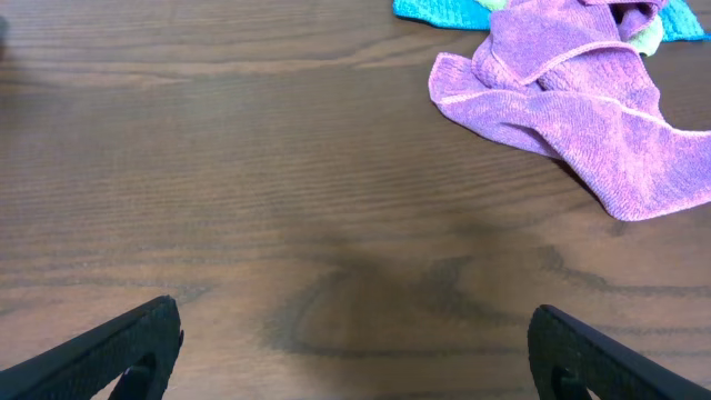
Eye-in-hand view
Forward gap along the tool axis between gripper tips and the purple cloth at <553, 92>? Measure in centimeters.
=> The approach-axis offset between the TCP and the purple cloth at <553, 92> is 17.9 centimeters.
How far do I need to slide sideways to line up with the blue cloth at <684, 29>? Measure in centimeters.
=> Relative to the jaws, the side-to-side position of the blue cloth at <684, 29> is 31.4 centimeters to the right.
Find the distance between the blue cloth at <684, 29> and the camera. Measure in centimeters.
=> The blue cloth at <684, 29> appears at a camera distance of 34.1 centimeters.
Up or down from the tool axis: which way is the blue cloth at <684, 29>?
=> For pointing at the blue cloth at <684, 29>, the required vertical shift in the tool frame is up.
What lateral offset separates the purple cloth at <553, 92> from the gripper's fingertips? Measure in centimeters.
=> Relative to the jaws, the side-to-side position of the purple cloth at <553, 92> is 13.5 centimeters to the right.
